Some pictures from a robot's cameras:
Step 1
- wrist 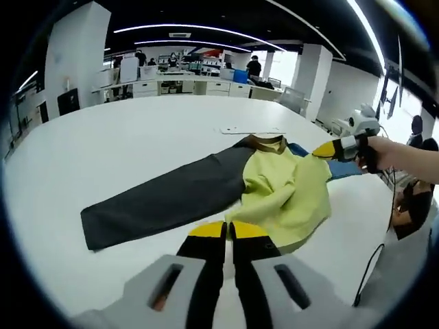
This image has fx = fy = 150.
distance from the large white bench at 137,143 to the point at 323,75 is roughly 488.9 cm
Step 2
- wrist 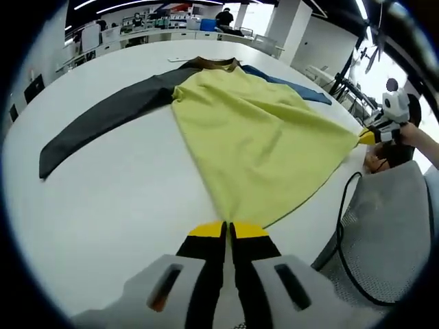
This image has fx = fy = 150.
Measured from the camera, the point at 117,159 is 14.2 cm away.
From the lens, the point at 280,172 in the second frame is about 17.8 cm away.
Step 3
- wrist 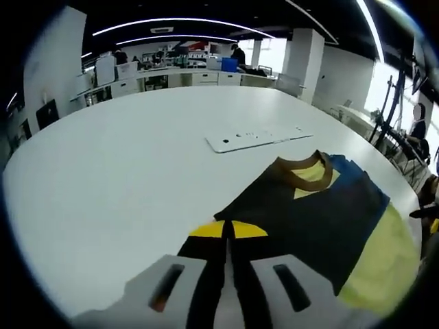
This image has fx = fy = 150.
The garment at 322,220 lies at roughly 13.8 cm from the camera.
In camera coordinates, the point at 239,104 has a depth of 47.0 cm.
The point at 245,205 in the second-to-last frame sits 14.4 cm from the camera.
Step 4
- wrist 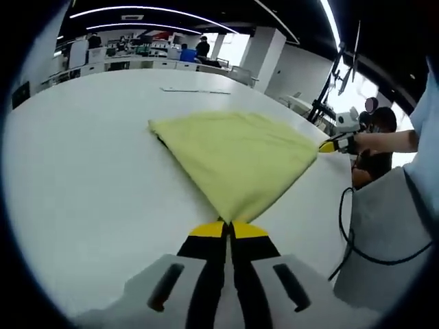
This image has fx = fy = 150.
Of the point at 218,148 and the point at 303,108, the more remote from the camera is the point at 303,108.
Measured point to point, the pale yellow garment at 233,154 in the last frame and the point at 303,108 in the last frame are 226.1 cm apart.
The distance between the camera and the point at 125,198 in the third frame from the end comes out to 12.0 cm.
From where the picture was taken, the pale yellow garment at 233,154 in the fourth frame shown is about 20.3 cm away.
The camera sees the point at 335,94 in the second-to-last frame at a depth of 329.1 cm.
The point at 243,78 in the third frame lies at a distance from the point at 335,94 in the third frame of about 346.3 cm.
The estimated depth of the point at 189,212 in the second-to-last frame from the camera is 14.5 cm.
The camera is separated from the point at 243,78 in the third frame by 222.4 cm.
